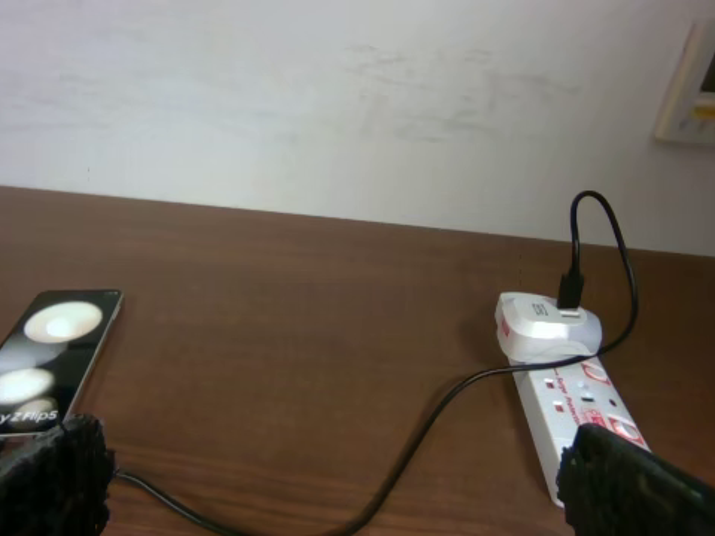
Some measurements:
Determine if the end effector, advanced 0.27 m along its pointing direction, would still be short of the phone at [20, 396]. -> no
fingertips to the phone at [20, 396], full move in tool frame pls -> 0.211 m to the left, then 0.137 m down, then 0.176 m forward
